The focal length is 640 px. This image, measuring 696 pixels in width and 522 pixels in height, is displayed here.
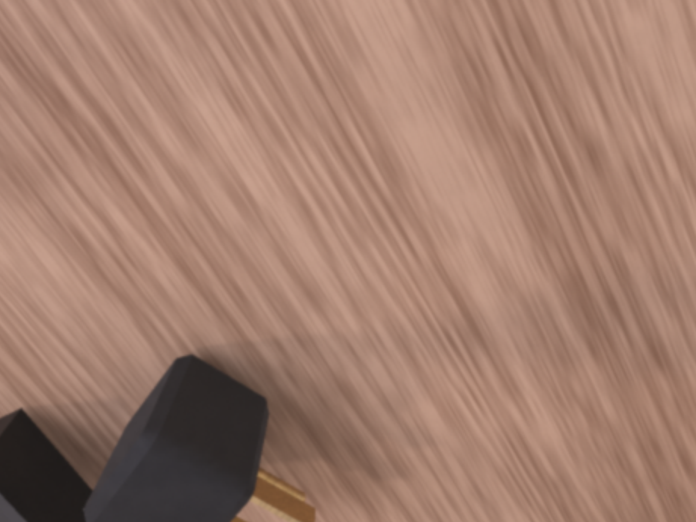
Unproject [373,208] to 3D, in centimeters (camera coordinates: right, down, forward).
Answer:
(0.6, -1.1, 13.8)

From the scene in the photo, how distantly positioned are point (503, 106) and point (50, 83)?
9.0cm

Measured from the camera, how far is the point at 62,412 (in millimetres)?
159

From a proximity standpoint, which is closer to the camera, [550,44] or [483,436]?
[550,44]

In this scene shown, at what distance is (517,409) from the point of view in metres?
0.16

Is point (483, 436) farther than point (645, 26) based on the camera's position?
Yes

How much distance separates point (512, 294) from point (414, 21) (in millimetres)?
63

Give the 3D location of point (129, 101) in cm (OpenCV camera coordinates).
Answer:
(-4.4, -3.2, 12.9)

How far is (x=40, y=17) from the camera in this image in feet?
0.40

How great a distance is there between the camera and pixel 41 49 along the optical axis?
0.12 meters

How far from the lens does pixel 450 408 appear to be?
0.16 m

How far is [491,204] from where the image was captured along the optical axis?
13.7cm

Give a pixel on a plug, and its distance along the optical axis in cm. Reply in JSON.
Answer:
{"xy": [192, 468], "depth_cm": 12.4}

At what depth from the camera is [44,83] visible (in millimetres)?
128

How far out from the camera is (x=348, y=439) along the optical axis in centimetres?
16.2

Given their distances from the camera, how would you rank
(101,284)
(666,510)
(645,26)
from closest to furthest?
(645,26), (101,284), (666,510)

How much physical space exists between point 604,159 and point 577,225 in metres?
0.01

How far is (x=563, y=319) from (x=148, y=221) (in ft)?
0.31
